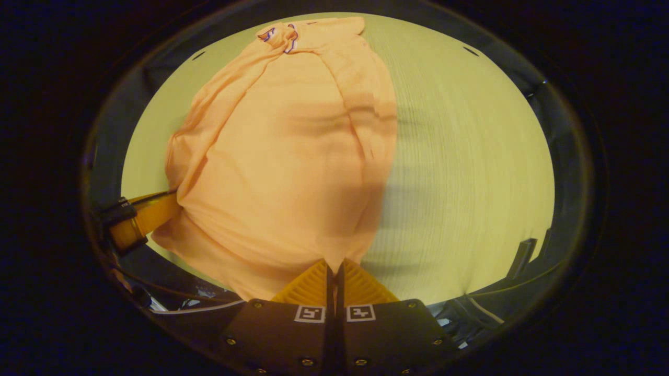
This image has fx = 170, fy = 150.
straight-line distance the point at column 419, row 149 to the point at column 266, row 258 (m): 0.181
the point at column 440, row 254 camera distance (m): 0.139
dist the point at column 320, row 233 to the point at column 424, row 129 (m): 0.149
the point at column 382, row 234 depth (from camera) (m): 0.140
sensor-to-point at column 424, row 129 distance (m): 0.137
true distance the point at column 382, row 234 to the point at column 376, row 260 (m): 0.027
the point at column 376, row 260 depth (from camera) (m): 0.141
